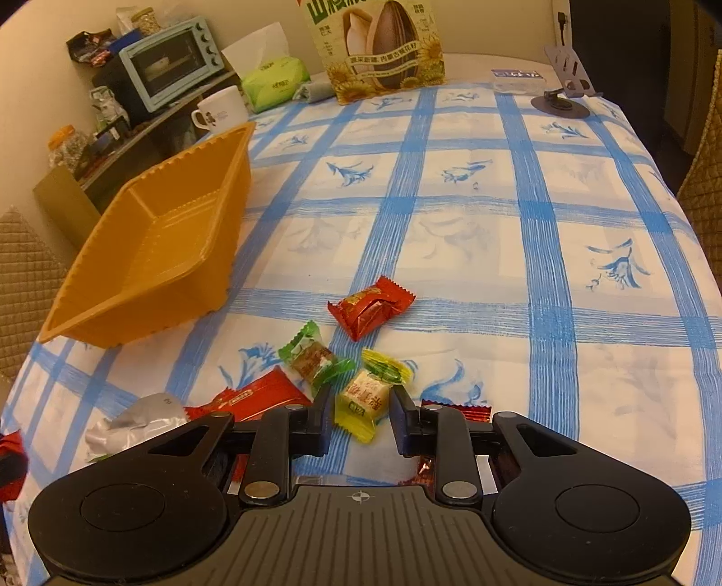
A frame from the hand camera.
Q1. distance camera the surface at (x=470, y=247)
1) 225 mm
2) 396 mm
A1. 1

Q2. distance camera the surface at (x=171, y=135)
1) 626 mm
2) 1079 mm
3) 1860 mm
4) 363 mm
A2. 2

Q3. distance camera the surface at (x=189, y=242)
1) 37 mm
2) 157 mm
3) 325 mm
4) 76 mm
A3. 3

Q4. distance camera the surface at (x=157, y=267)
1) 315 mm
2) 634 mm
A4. 1

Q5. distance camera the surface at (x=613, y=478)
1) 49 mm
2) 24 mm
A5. 1

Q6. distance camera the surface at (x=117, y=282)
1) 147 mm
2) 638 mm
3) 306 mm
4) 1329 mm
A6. 3

